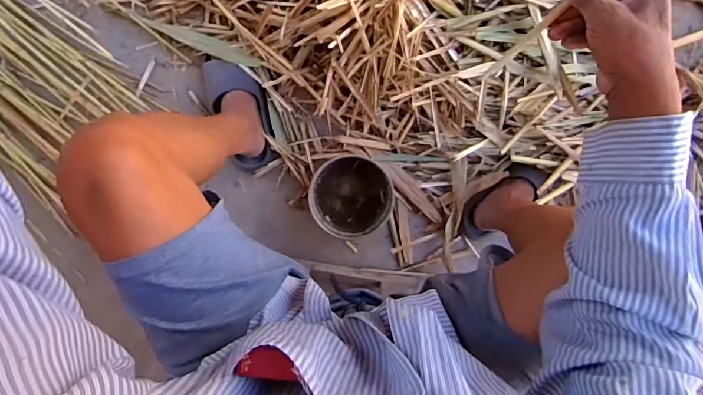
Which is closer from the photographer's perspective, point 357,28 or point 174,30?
point 357,28

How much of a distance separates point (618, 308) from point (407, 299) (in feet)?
0.747

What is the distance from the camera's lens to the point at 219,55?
0.813 meters

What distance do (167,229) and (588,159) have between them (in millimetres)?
435

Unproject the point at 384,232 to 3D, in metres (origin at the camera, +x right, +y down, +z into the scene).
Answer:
(0.070, 0.075, 0.920)

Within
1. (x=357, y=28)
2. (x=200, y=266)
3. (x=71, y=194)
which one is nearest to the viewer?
(x=71, y=194)

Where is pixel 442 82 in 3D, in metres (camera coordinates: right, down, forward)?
(0.167, -0.212, 0.800)

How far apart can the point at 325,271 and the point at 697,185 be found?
2.420 ft

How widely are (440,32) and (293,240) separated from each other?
0.502 meters

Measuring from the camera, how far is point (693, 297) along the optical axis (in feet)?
1.154

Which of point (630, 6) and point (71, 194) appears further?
point (71, 194)

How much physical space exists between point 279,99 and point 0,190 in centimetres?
55.6

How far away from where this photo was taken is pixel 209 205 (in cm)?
53.2

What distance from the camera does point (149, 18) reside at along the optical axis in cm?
83.6

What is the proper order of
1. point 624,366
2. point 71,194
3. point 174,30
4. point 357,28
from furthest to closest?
point 174,30 → point 357,28 → point 71,194 → point 624,366

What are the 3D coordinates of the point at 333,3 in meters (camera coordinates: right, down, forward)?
(-0.027, -0.295, 0.657)

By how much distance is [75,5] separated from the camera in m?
0.846

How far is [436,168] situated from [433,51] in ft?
0.775

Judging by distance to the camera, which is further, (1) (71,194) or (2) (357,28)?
(2) (357,28)

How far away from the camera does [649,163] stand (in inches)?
14.22

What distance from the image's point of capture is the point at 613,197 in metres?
0.388

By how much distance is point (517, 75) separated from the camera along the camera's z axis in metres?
0.828

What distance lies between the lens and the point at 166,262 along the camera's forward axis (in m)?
0.456
